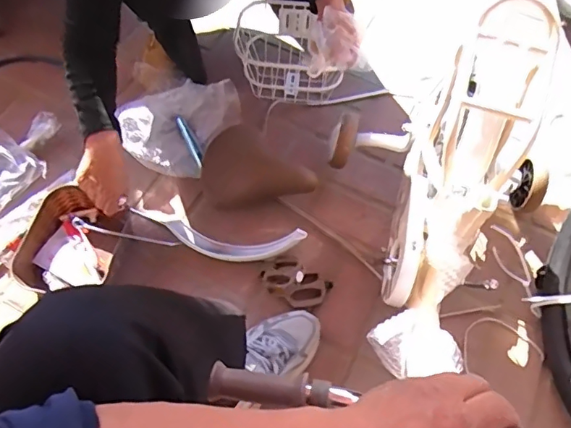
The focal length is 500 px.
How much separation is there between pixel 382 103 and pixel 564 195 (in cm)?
41.3

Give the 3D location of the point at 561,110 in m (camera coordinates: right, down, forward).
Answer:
(0.615, -0.229, 1.112)

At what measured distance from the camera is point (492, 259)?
0.935 meters

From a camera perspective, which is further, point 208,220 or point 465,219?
point 208,220

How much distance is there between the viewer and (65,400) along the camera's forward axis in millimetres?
315

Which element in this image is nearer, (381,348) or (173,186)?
(381,348)

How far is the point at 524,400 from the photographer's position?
2.697 feet

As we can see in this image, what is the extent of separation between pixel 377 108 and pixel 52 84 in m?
0.698

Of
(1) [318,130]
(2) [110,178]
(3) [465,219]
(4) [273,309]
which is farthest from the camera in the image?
(1) [318,130]

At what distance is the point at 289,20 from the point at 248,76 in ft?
0.488

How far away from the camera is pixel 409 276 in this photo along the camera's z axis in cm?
74.0

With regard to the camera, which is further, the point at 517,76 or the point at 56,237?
the point at 56,237

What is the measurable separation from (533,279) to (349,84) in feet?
1.801

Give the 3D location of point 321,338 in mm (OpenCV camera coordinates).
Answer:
(62, 213, 856)

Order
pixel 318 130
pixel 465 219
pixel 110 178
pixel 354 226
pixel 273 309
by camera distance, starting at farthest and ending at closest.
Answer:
pixel 318 130, pixel 354 226, pixel 273 309, pixel 110 178, pixel 465 219

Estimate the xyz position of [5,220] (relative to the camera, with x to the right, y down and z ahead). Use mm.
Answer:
(-506, 12, 907)

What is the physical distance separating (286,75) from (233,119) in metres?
0.154

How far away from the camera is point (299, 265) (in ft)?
2.834

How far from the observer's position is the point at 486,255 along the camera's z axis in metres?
0.938

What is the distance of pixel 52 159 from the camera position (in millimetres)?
1029

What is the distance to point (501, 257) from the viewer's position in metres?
0.931

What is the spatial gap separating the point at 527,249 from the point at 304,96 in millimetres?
546

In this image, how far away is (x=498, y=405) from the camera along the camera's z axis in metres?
0.357
